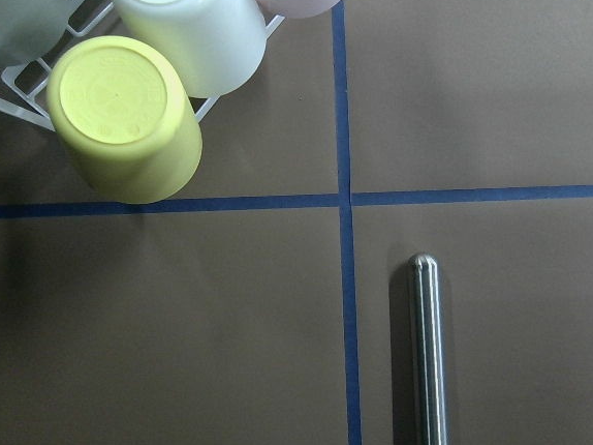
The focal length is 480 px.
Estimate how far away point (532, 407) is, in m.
0.368
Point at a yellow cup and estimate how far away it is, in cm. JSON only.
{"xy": [120, 110], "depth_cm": 20.9}
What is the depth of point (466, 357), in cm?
36.8
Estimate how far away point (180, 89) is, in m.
0.219
